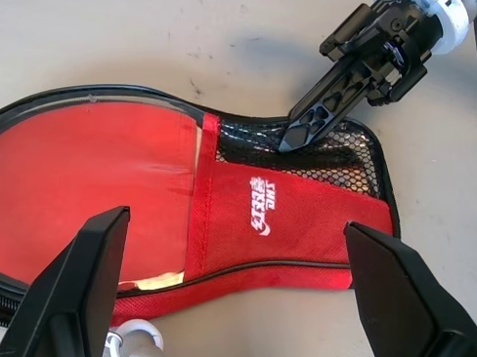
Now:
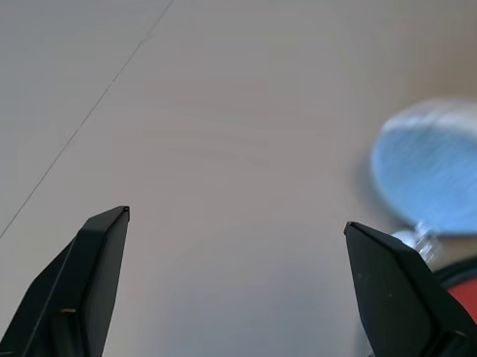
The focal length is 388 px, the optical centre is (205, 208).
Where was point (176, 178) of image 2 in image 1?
out of view
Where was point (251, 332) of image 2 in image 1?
out of view
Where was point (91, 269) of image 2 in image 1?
on the gripper
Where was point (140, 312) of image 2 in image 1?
out of view
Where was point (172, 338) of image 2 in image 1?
out of view
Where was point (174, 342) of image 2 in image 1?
out of view
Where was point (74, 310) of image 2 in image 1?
on the gripper
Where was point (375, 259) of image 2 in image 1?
on the gripper
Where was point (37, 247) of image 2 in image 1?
out of view
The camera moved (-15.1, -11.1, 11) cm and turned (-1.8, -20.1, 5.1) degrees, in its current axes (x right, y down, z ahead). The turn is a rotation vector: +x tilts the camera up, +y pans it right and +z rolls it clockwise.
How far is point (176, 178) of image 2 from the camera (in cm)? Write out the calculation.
Match in image 1: out of view, so can't triangulate
Depth by eye ~ 30.0 cm
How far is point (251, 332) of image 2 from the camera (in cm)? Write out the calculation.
Match in image 1: out of view, so can't triangulate
Depth by eye ~ 21.7 cm
